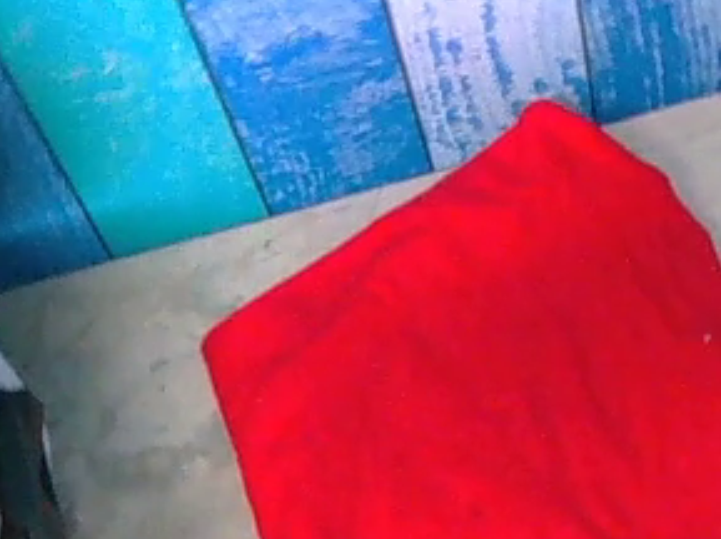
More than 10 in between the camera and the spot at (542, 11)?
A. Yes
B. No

A

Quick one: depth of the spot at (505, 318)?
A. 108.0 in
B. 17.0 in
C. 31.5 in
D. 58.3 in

B

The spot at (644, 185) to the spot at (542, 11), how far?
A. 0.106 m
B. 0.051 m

A

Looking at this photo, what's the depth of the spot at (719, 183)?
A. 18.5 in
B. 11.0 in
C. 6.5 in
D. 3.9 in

A

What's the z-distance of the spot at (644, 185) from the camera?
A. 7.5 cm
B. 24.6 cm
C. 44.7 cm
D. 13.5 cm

C

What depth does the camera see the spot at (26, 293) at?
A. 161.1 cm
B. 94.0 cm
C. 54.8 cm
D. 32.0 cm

C

